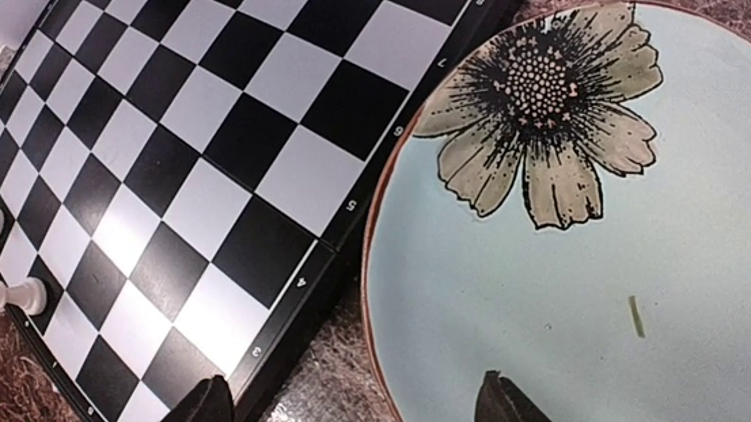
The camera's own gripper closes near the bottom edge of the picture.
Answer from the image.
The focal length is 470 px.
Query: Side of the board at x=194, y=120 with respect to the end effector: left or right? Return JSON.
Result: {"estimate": "left"}
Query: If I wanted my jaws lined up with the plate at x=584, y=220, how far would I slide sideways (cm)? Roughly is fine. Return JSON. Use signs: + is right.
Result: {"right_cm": 8}
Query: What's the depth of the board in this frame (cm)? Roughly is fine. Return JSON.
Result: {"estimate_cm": 19}
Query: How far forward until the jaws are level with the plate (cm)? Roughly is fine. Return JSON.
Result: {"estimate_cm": 6}
